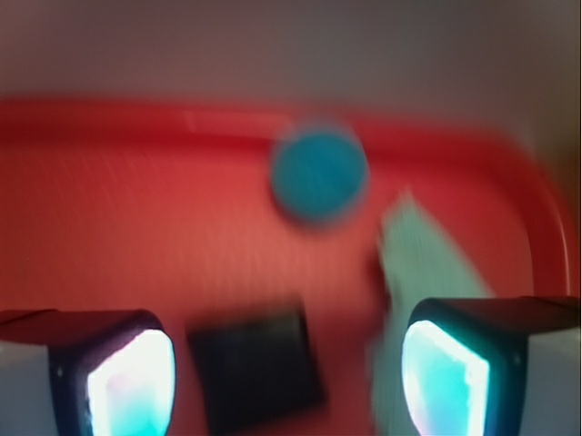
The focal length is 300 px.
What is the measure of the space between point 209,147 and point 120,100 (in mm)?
48

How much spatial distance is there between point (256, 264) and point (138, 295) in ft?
0.18

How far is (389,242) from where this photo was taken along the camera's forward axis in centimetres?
14.2

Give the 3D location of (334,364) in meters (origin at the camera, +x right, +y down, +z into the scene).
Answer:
(0.027, 0.067, 0.139)

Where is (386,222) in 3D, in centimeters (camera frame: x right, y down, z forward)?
(5.4, 0.0, 14.7)

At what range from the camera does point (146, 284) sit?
0.14 metres

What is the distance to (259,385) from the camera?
0.383ft

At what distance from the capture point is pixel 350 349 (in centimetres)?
14.1

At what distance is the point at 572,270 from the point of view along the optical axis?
0.13 meters

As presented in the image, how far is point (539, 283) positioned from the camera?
145 mm

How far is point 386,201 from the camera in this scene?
0.508ft

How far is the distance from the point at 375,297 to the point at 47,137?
0.18 meters

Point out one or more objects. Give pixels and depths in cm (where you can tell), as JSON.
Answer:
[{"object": "ball", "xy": [319, 173]}, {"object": "black block", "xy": [255, 368], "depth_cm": 11.8}]

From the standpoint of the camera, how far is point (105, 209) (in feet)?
0.47

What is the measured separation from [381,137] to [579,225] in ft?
0.36
